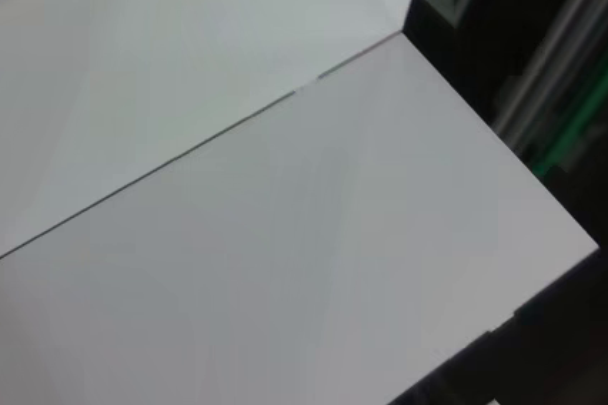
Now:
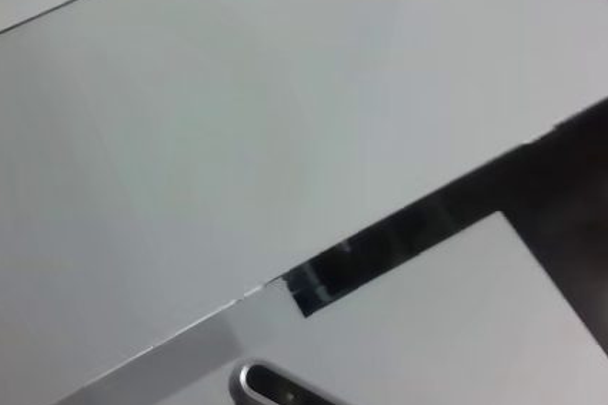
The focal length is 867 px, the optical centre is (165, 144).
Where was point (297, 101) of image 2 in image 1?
[262, 309]
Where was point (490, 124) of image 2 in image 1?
[450, 312]
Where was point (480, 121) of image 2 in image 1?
[440, 310]
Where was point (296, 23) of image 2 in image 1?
[251, 234]
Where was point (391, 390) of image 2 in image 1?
out of view
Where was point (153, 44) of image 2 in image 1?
[119, 269]
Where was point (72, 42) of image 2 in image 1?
[42, 275]
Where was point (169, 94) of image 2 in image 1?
[139, 315]
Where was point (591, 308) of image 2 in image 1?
out of view
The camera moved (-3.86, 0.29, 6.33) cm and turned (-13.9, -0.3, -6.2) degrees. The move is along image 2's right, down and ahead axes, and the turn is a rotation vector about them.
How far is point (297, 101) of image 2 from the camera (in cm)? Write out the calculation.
Same point in image 1: (262, 309)
Lens distortion: small
With the camera's turn undone = (262, 309) rotated by (13.9, 0.3, 6.2) degrees = (258, 107)
Parallax in x = 258 - 297 = -39 px
Pixels from centre = 258 - 165 = 93 px
Depth = (focal length * move right - pixels from centre * move ahead) / parallax = (867 * (-3.86) - 93 * 6.33) / (-39) = (-3346.62 - 588.69) / (-39) = -3935.31 / (-39) = 100.9 cm
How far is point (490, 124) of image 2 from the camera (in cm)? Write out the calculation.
Same point in image 1: (450, 312)
Lens distortion: small
With the camera's turn undone = (450, 312) rotated by (13.9, 0.3, 6.2) degrees = (441, 129)
Parallax in x = 441 - 490 = -49 px
Pixels from centre = 441 - 165 = 276 px
Depth = (focal length * move right - pixels from centre * move ahead) / parallax = (867 * (-3.86) - 276 * 6.33) / (-49) = (-3346.62 - 1747.08) / (-49) = -5093.7 / (-49) = 104.0 cm
